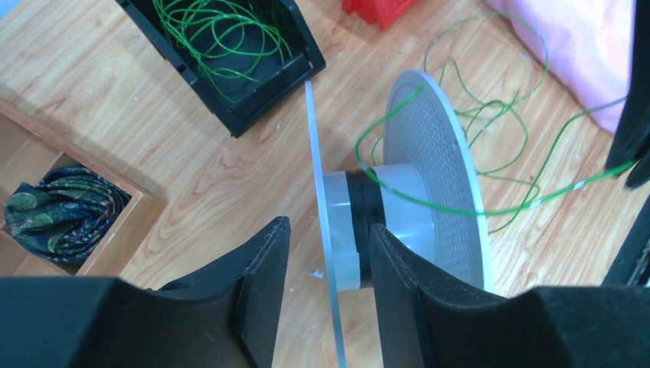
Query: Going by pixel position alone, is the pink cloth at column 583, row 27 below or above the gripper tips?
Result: above
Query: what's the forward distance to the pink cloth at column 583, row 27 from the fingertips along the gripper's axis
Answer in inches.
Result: 10.7
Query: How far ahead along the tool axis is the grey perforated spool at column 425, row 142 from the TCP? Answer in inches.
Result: 2.2
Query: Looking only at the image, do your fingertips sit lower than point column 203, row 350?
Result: no
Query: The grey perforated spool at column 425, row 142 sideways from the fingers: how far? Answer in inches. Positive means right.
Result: 2.0
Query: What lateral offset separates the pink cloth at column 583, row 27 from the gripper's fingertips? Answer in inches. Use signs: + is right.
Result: 10.2
